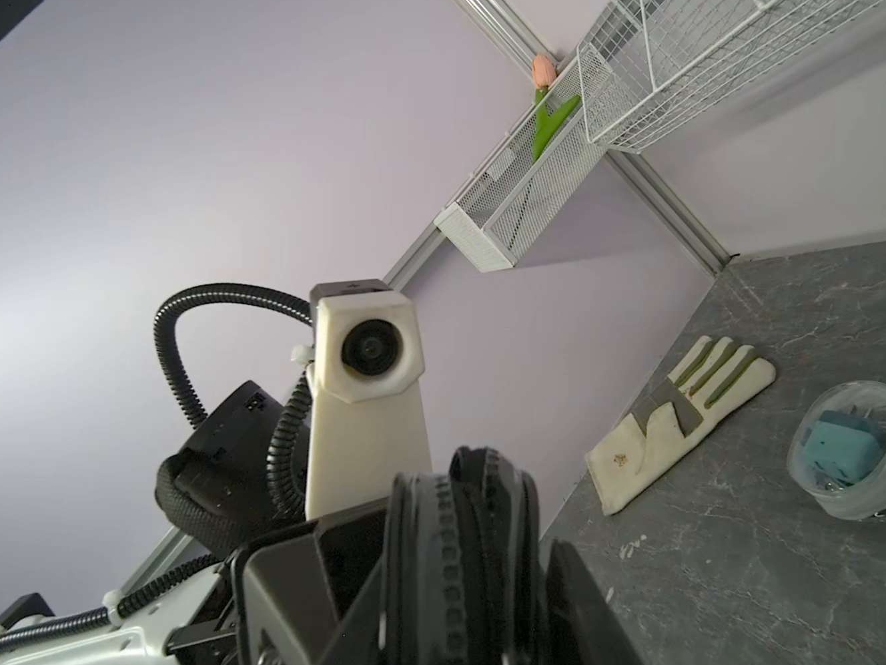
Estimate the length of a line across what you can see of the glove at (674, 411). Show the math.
Real size ≈ 25.7 cm
Opposite edges: (593, 480), (752, 346)
Size in the image = √((752 - 593)² + (480 - 346)²) = 208 px
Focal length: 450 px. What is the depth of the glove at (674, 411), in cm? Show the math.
Depth = focal length × real size / size in the image = 450 × 25.7 / 208 = 55.6 cm
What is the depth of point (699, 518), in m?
0.459
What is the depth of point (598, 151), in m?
0.583
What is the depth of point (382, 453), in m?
0.142
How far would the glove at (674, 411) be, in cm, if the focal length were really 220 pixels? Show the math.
Depth = focal length × real size / size in the image = 220 × 25.7 / 208 = 27.2 cm
